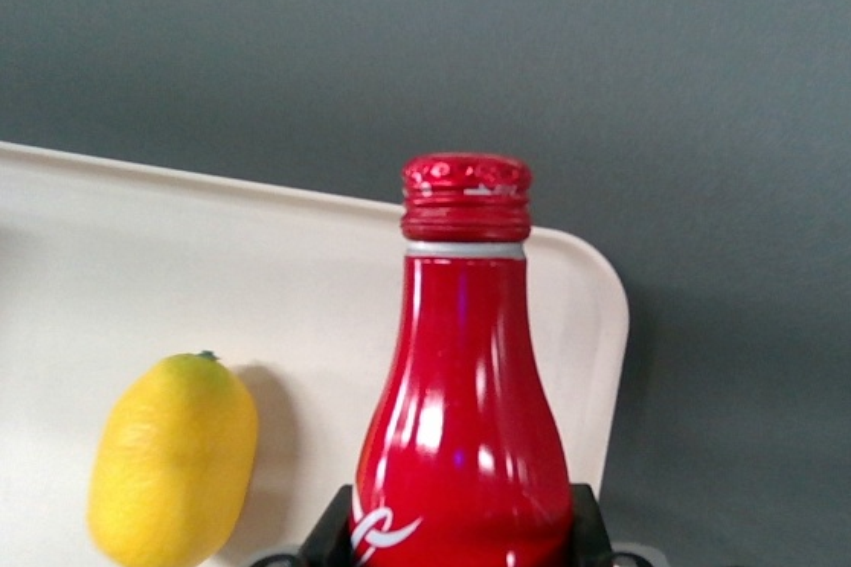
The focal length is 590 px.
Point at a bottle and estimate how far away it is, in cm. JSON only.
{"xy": [462, 502], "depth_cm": 11.4}
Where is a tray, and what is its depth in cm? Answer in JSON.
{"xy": [133, 264], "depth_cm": 25.8}
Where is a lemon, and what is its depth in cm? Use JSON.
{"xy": [174, 462], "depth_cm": 20.1}
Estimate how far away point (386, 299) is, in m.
0.244
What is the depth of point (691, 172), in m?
0.236
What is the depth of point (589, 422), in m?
0.229
